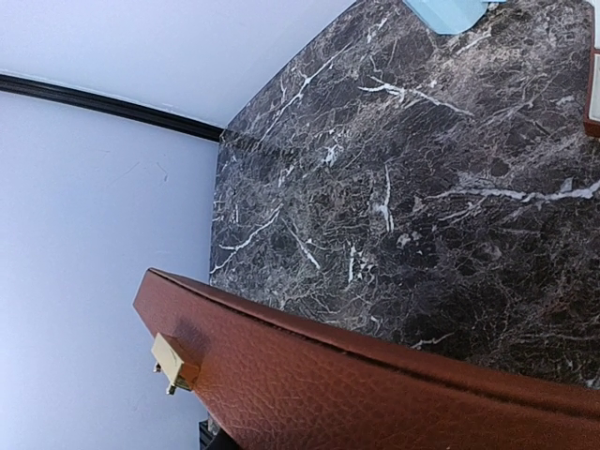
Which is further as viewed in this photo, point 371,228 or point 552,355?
point 371,228

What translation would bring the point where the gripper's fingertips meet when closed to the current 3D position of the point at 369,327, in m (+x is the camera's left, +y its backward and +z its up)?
(-0.078, -0.210, -0.050)

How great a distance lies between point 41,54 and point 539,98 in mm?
827

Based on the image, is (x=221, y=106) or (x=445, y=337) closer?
(x=445, y=337)

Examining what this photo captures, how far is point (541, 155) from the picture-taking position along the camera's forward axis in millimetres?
187

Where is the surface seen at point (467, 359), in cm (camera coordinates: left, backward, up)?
(-13.9, -21.2, -10.5)

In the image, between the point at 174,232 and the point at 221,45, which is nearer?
the point at 221,45

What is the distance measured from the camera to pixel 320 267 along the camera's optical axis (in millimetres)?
382

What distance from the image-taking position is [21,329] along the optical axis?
0.459 meters

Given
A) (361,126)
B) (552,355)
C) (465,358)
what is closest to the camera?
(552,355)

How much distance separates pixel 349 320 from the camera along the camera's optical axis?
32.9cm

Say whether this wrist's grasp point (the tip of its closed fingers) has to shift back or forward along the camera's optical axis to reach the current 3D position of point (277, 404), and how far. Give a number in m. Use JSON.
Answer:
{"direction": "back", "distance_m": 0.039}

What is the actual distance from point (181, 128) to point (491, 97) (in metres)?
0.715

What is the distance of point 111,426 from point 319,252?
1.905ft

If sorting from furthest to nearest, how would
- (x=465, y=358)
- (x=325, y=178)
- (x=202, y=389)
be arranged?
(x=325, y=178), (x=465, y=358), (x=202, y=389)

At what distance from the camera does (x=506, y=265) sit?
0.202 metres

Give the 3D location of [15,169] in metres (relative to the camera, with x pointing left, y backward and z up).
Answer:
(0.601, -0.512, 0.123)

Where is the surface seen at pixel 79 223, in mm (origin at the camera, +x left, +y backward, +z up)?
(453, -584, 5)

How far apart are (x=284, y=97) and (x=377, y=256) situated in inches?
13.72

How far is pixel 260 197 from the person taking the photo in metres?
0.537

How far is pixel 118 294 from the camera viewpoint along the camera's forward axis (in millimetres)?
602

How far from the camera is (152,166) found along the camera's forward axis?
71.3cm

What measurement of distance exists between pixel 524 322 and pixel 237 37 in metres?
0.597

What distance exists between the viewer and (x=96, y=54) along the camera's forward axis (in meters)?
0.512

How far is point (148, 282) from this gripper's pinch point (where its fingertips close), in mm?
112

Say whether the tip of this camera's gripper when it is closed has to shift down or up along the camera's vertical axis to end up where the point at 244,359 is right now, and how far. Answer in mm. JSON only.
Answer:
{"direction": "up", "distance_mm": 22}

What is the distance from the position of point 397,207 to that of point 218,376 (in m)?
0.267
